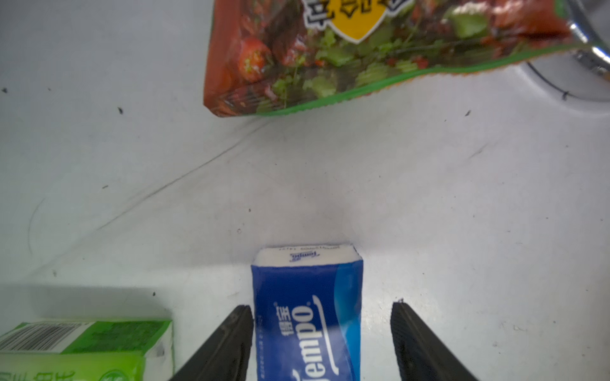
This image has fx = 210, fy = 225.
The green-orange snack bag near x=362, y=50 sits 7 centimetres from the camera.
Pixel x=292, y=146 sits 11 centimetres from the camera.
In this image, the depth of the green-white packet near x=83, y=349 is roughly 10 centimetres.
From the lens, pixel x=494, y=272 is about 13 centimetres away.
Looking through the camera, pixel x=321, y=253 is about 11 centimetres away.
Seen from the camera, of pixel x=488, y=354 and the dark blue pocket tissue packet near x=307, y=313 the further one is pixel x=488, y=354.
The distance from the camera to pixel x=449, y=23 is 7 centimetres.
